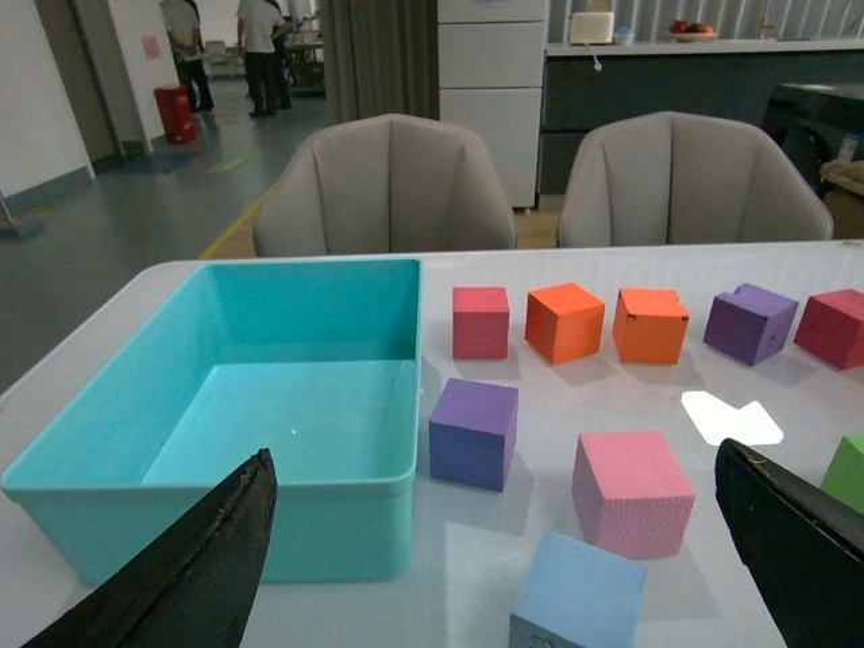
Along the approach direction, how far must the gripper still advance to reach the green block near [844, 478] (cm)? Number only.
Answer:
20.1
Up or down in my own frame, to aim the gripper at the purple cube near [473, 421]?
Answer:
down
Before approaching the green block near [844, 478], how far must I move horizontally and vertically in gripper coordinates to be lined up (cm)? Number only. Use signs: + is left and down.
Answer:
(-28.8, 21.3)
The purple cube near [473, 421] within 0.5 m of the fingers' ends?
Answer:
yes
